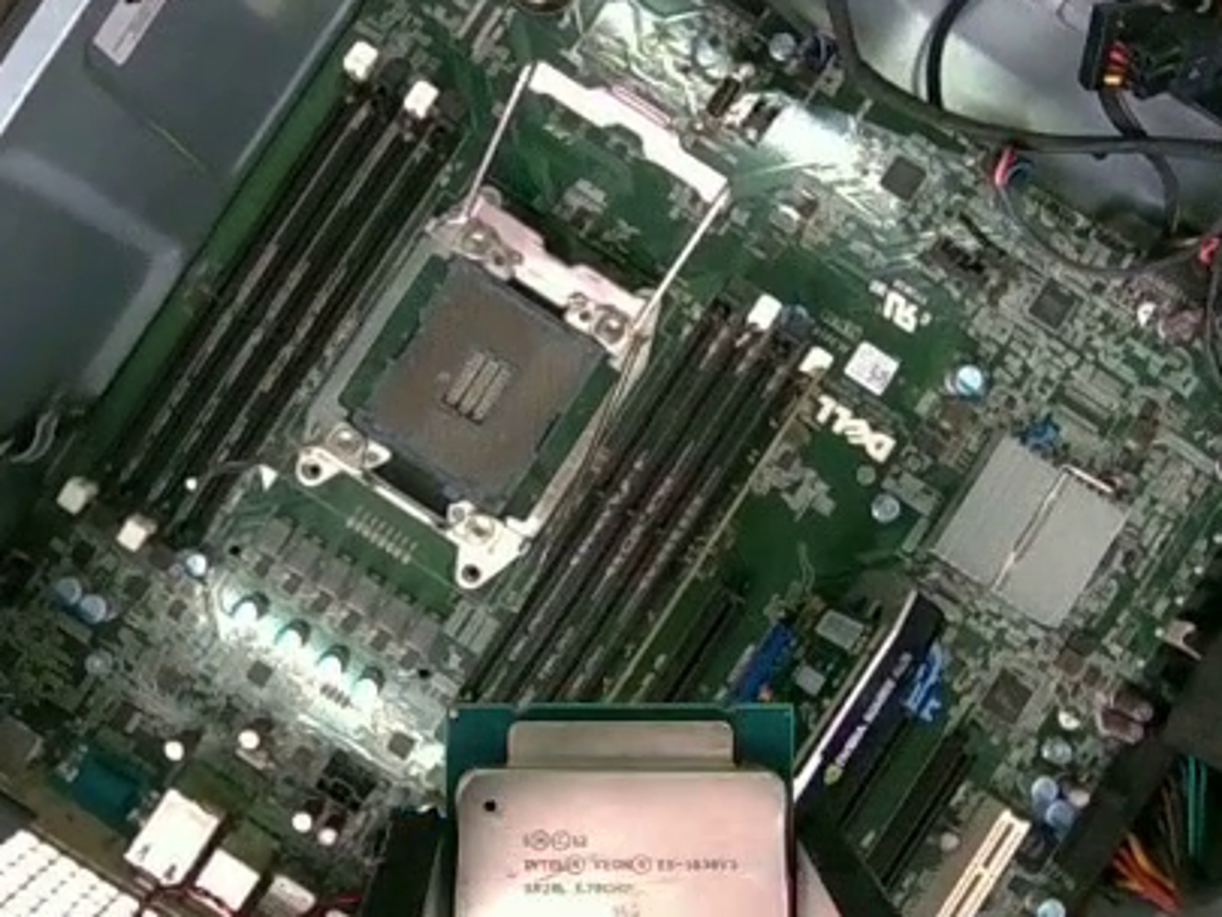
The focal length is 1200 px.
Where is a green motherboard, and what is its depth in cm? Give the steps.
Location: (592, 366)
Edges: (185, 277), (1066, 838)
Apparent size = sqrt((1066 - 185)^2 + (838 - 277)^2) = 1044 px
Real size: about 30.8 cm
Depth = focal length * real size / apparent size = 1200 * 30.8 / 1044 = 35.4 cm
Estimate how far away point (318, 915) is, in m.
0.336
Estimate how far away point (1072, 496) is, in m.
0.349
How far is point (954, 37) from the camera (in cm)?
37.0
